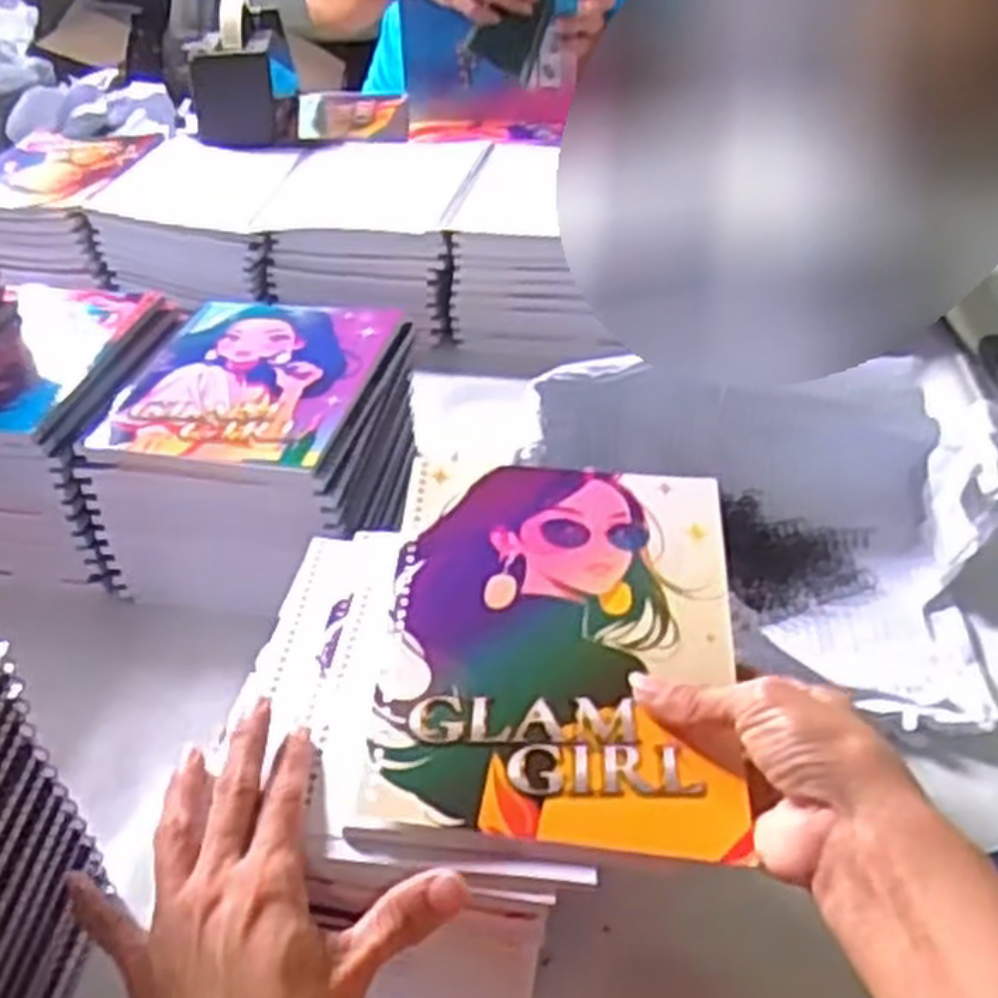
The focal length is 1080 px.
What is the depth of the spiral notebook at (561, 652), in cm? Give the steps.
Edges: (555, 467), (555, 844)
Actual span ≈ 16.1 cm
Span in pixels = 844 - 467 = 377 px
Depth = focal length * actual span / span in pixels = 1080 * 16.1 / 377 = 46.1 cm
